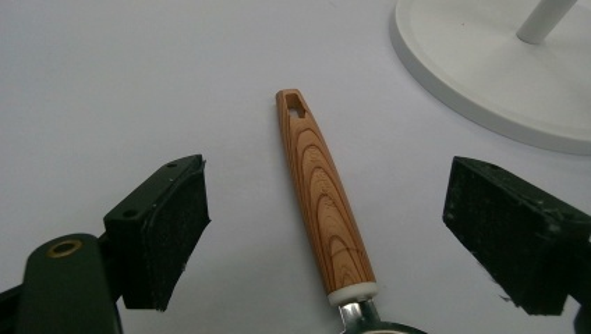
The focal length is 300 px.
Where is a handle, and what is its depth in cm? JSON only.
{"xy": [343, 263], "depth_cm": 12.0}
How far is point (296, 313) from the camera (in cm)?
12.8
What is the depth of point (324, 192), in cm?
13.9
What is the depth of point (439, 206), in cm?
16.1
